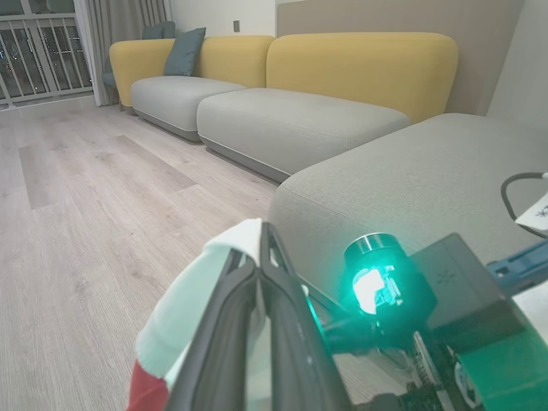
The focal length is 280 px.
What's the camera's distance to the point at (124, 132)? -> 92.5 inches.
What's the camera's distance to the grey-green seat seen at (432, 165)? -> 28.9 inches.
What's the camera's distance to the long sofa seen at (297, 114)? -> 51.0 inches.
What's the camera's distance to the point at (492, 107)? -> 68.0 inches.
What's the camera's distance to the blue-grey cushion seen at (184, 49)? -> 101.9 inches.
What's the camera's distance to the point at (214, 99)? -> 67.4 inches.
